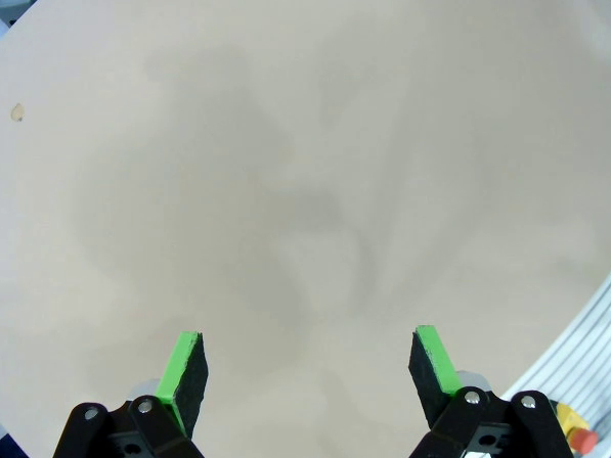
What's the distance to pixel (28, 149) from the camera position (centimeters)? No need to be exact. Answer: 26 cm.
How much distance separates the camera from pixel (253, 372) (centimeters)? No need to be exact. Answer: About 28 cm.
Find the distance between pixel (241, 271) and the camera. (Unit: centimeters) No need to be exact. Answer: Depth: 27 cm.
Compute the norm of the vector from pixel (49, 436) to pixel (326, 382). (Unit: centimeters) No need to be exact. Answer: 29 cm or so.
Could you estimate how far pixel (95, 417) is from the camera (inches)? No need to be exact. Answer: 3 in.
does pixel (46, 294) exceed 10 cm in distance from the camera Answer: Yes
